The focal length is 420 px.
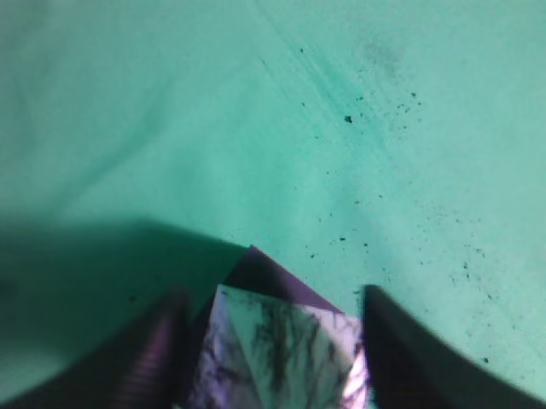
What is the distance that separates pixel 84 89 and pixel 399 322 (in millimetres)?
221

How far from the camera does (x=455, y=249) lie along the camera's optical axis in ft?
0.739

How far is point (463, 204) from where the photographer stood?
23.0 centimetres

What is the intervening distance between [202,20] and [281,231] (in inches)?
5.34

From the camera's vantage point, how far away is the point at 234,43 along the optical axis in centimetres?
25.0

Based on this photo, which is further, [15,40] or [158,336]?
[15,40]

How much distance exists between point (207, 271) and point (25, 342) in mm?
98

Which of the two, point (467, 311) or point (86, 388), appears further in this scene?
point (467, 311)

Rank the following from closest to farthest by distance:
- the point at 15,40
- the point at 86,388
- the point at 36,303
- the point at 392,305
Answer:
the point at 86,388
the point at 392,305
the point at 36,303
the point at 15,40

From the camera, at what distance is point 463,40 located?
0.250 m

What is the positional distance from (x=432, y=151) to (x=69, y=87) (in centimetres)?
21.1

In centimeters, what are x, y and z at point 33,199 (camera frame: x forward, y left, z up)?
(23.0, 13.1, -0.6)

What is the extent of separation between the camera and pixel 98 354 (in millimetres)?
79

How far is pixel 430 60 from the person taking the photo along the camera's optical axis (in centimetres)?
24.8

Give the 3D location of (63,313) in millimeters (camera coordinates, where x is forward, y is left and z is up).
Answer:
(217, 109, -64)

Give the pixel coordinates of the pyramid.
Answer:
(277,359)

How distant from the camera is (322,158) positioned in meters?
0.235

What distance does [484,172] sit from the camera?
0.233 m
